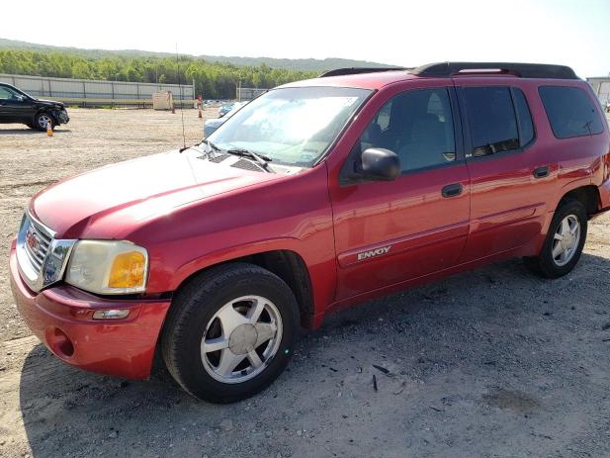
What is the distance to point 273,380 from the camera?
306cm

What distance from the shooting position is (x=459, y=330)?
3817mm

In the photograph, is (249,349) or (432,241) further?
(432,241)

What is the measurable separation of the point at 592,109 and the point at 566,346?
249 centimetres

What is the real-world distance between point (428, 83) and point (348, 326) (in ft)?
6.13

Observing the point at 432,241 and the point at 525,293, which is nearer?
the point at 432,241

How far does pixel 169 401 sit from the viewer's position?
116 inches

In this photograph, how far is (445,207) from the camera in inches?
141

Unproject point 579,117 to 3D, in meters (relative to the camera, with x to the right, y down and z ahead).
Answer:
(2.51, -1.02, 4.69)

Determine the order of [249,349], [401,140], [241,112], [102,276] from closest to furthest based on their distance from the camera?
1. [102,276]
2. [249,349]
3. [401,140]
4. [241,112]

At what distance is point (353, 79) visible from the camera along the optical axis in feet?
12.1

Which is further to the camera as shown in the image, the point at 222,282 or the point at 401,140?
the point at 401,140

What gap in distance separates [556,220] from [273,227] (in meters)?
2.97

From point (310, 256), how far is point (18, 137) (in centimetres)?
1582

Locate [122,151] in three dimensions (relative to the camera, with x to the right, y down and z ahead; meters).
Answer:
(-4.72, -1.99, 13.36)

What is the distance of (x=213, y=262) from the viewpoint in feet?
8.70

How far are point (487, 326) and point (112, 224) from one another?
2803 millimetres

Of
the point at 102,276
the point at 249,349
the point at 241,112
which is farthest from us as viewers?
the point at 241,112

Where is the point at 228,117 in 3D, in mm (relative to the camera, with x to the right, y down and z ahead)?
(-648, -951, 4398)

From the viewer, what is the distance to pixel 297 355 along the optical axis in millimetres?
3442

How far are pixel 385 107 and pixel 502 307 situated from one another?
2.02m

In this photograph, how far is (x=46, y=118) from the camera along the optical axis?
1840 centimetres

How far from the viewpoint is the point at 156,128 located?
899 inches
